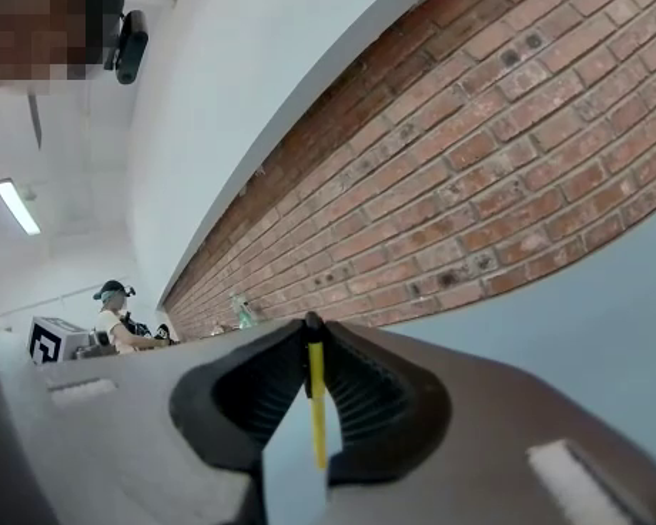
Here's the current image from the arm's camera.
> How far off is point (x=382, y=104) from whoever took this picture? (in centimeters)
42.2 cm
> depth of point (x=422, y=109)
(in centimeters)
38.2 cm
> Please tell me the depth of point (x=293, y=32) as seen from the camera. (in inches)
12.8 in
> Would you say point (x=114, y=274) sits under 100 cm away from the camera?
no
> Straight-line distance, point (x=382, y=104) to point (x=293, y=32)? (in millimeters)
284 mm
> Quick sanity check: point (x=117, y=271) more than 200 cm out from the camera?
yes
